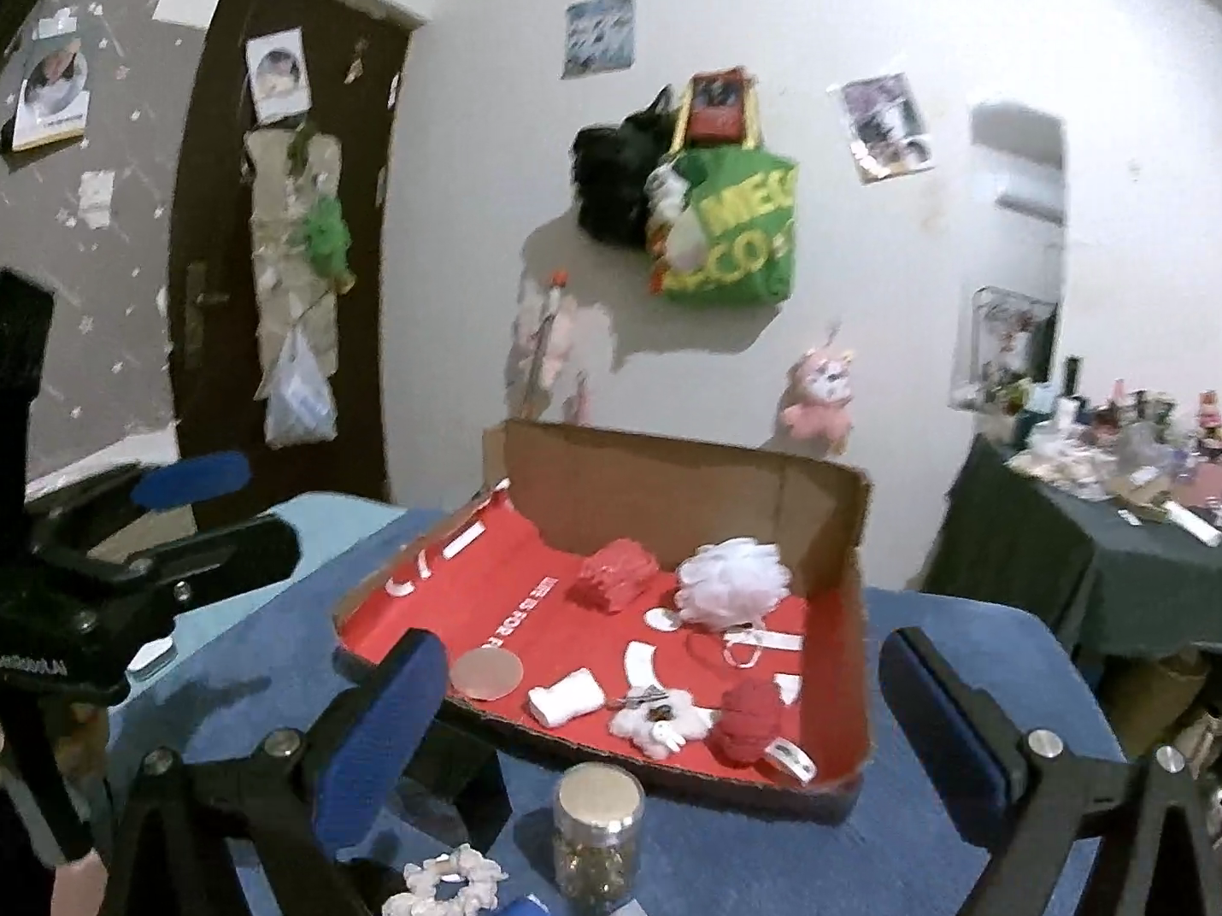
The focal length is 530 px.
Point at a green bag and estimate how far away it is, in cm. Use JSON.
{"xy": [743, 187], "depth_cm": 100.4}
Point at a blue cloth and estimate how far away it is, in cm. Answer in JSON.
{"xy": [780, 908], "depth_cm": 19.7}
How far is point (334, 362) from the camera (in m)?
1.34
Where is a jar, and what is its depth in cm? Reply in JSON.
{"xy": [600, 801], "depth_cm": 19.2}
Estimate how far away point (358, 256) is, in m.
1.33
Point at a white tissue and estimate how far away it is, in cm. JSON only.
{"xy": [733, 581], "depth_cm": 40.6}
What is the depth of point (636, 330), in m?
1.33
